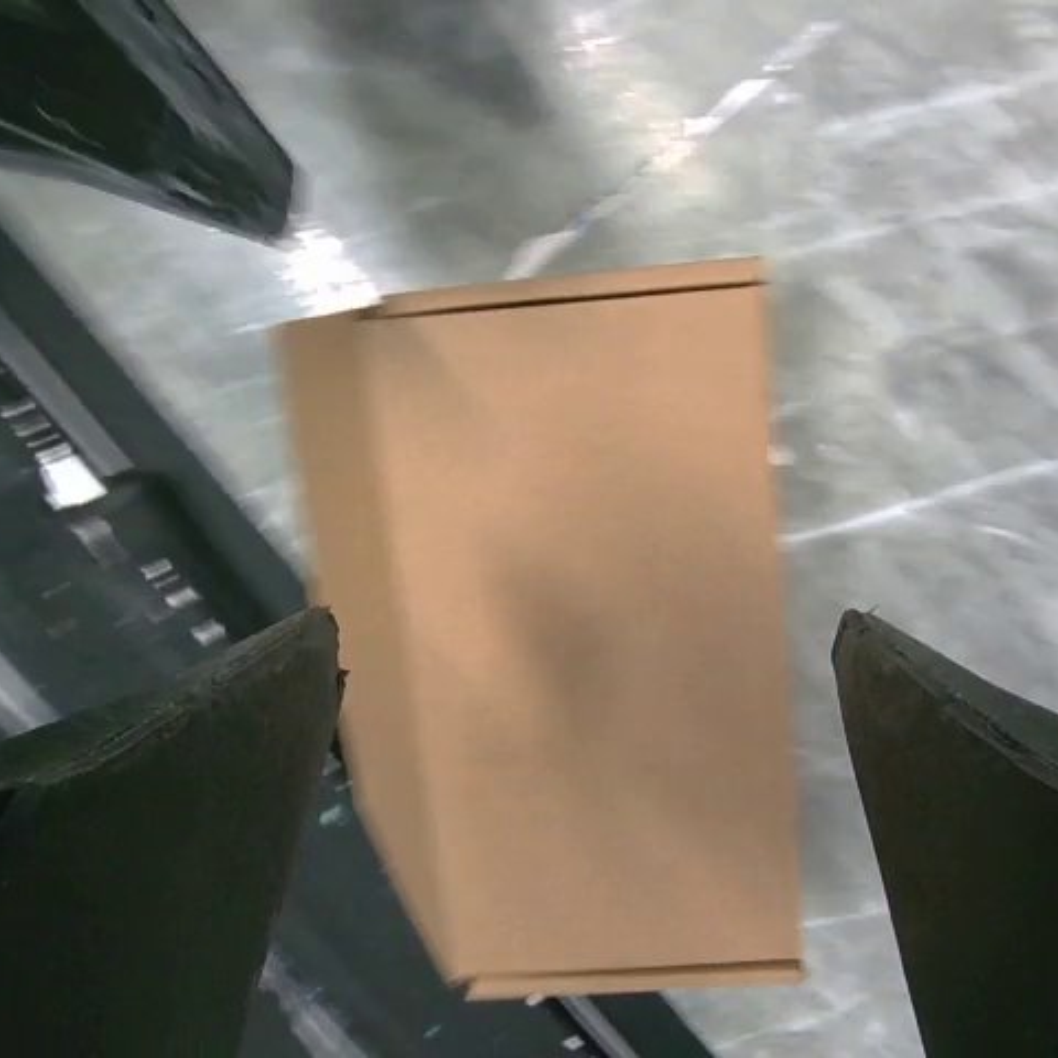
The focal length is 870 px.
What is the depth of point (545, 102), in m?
0.236
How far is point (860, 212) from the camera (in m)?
0.238
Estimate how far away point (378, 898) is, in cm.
28.1
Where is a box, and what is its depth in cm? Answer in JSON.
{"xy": [534, 457], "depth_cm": 20.0}
